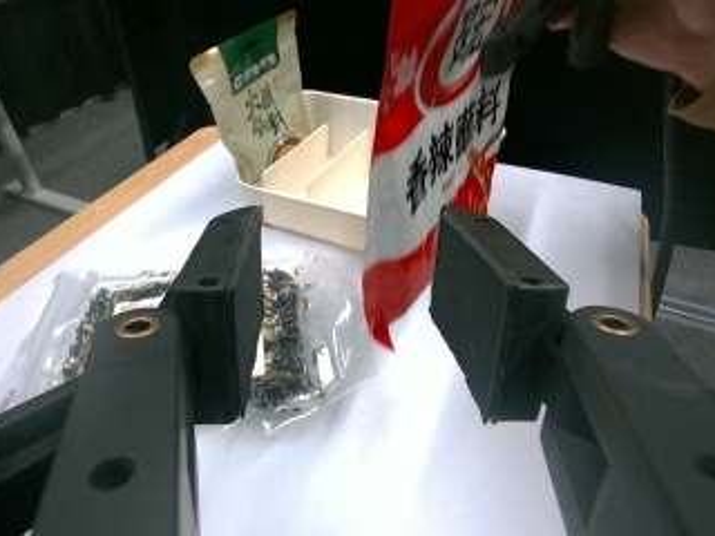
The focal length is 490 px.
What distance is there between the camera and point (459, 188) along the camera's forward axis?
0.281 metres

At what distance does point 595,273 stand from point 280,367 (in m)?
0.296

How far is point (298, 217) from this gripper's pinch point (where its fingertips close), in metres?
0.363

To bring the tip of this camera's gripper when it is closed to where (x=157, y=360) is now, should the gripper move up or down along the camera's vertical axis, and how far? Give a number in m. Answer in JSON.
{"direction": "down", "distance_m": 0.017}

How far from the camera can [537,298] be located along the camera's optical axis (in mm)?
80

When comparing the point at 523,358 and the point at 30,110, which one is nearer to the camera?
the point at 523,358

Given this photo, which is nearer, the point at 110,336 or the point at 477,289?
the point at 110,336

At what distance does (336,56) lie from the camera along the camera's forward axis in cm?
98.5

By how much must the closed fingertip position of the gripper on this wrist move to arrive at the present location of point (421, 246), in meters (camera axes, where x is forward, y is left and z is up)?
(0.150, -0.037, 0.007)

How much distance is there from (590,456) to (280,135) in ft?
1.547

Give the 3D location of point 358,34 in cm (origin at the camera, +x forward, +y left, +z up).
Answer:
(94.8, -0.1, 45.6)

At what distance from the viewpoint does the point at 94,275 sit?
1.375 feet

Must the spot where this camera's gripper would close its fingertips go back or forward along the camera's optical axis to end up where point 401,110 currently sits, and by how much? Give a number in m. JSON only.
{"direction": "forward", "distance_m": 0.095}

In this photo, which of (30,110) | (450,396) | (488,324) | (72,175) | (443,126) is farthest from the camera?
(30,110)

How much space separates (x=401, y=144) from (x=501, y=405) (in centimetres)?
14.5

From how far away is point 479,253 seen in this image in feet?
0.297

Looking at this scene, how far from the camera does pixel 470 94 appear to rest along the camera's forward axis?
0.250m

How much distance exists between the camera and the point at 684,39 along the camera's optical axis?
1.043 feet

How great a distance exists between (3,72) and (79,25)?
43.3 centimetres

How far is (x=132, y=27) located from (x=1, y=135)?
63.2 centimetres

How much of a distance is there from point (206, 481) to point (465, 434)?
16.9 centimetres

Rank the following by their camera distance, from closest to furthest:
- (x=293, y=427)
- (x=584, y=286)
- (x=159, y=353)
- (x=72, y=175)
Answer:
(x=159, y=353), (x=293, y=427), (x=584, y=286), (x=72, y=175)

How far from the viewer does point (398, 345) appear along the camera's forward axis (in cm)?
38.2

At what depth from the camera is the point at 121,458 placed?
0.050 m

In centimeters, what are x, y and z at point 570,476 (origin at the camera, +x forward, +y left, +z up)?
(7.5, -3.2, -3.2)

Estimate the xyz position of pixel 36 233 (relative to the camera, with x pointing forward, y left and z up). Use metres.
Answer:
(1.567, 1.095, 0.118)

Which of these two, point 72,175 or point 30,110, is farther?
point 30,110
